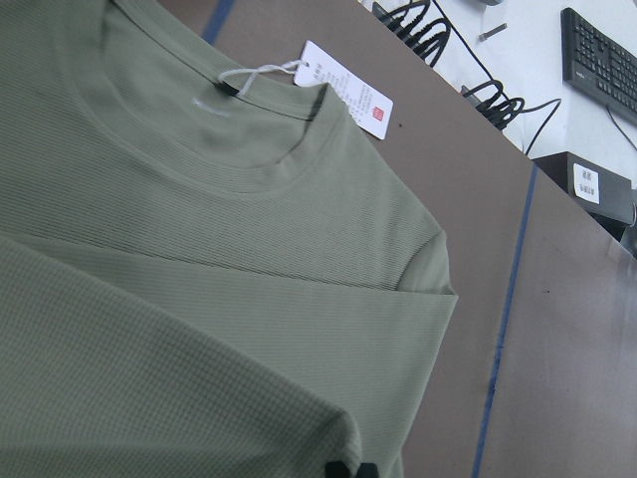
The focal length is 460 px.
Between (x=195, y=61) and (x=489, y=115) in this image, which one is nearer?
(x=195, y=61)

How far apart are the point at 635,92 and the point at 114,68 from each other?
1095 mm

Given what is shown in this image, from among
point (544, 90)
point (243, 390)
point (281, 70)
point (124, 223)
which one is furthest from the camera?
point (544, 90)

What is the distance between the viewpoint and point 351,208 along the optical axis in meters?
0.382

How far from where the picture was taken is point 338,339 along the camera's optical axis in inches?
14.27

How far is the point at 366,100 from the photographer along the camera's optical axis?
402 mm

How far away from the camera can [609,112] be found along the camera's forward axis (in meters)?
0.941

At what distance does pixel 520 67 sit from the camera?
741mm

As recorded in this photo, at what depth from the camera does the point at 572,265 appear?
596mm

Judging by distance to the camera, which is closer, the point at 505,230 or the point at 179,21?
the point at 179,21

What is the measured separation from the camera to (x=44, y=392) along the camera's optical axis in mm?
182

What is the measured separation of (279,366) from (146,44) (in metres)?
0.232

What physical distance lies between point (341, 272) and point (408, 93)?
0.616 ft

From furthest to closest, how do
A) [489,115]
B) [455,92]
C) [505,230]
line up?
[489,115] → [505,230] → [455,92]

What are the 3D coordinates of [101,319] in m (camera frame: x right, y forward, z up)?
(-0.086, 0.182, -0.030)

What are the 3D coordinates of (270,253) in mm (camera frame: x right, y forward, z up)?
(-35, 334, -8)

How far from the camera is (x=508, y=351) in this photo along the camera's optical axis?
499 mm

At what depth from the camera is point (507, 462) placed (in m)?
0.484

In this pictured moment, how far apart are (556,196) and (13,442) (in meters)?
0.597

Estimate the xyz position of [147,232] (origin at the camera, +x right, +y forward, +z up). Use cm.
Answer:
(-10.5, 28.5, 0.6)

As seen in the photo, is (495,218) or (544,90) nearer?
(495,218)

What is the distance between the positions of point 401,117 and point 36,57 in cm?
29.0

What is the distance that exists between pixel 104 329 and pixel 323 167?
0.739 ft
